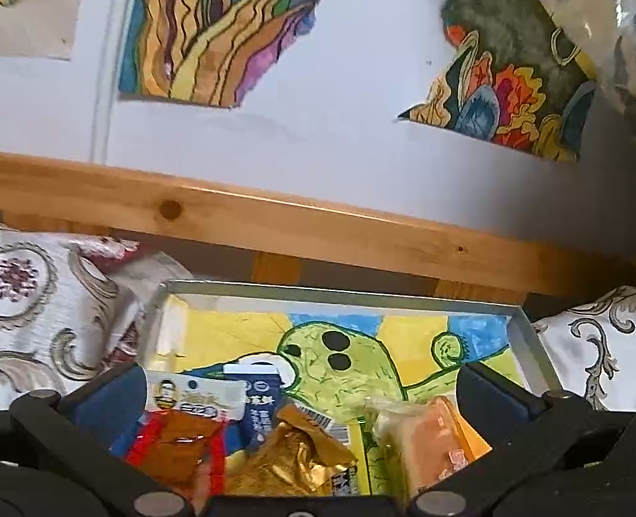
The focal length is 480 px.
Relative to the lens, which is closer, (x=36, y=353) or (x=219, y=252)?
(x=36, y=353)

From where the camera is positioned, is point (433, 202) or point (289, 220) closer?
point (289, 220)

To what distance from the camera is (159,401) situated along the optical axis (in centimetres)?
32.3

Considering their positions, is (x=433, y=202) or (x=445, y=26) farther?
(x=433, y=202)

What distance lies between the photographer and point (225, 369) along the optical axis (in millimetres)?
376

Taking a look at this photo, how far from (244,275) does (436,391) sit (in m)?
0.21

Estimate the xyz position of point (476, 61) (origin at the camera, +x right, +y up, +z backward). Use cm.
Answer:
(17.0, 20.8, -46.3)

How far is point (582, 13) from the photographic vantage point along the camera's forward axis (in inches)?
12.38

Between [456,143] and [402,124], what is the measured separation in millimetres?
65

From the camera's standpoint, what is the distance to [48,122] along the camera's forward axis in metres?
0.43

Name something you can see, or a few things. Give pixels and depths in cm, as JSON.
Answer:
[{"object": "red-and-brown snack packet", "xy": [177, 441], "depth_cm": 29.5}, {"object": "blue-and-white pack", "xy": [254, 415], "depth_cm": 34.2}, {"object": "green cartoon drawing", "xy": [341, 360], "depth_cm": 41.2}, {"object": "wall", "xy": [366, 64], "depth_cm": 45.3}, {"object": "shallow grey tray", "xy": [528, 328], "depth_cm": 43.7}]

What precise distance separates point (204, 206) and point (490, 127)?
316 millimetres

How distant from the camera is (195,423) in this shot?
313 millimetres

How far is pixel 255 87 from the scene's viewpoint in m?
0.45

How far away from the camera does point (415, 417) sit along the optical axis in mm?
318

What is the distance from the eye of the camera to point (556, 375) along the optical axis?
389mm

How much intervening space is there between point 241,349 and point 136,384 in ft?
0.91

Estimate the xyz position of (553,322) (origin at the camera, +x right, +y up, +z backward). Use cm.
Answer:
(24.5, -6.7, -45.6)
